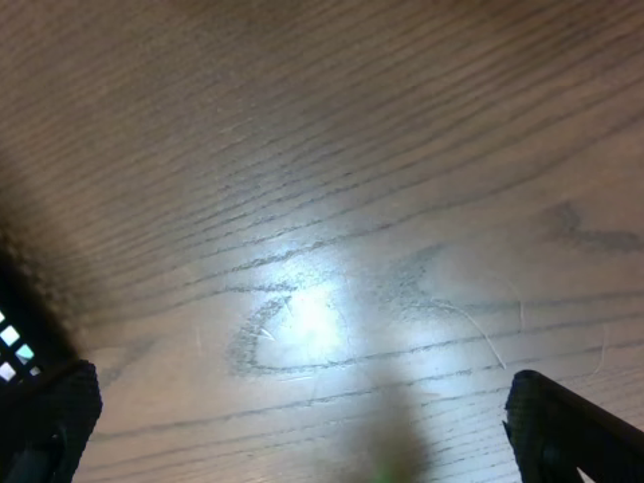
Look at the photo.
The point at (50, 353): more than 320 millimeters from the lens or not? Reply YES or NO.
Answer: NO
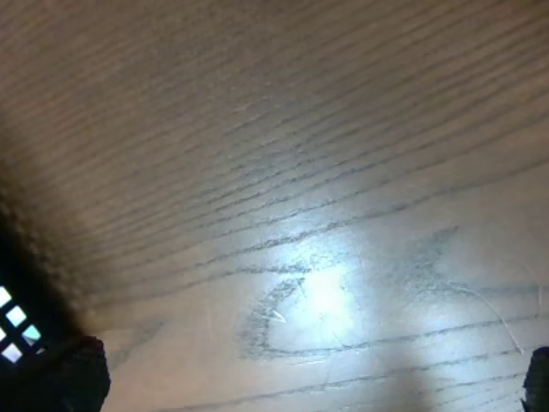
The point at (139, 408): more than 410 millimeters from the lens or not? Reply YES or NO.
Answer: NO
